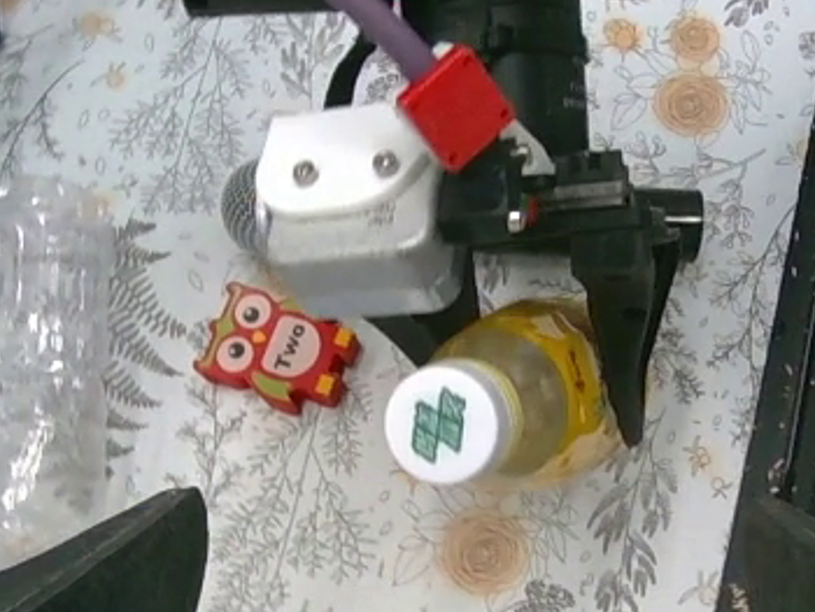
[request] Measure the width of the white cap near (450,415) from the image. Answer in m. Digits only.
[reply] 0.033
[request] Which is nearer to the camera, would you say: the white cap near (450,415) or the bottle near (26,489)?
[reply] white cap
[request] Please estimate how far the bottle near (26,489) lies from the white cap near (450,415). Answer in m. Digits only.
[reply] 0.297
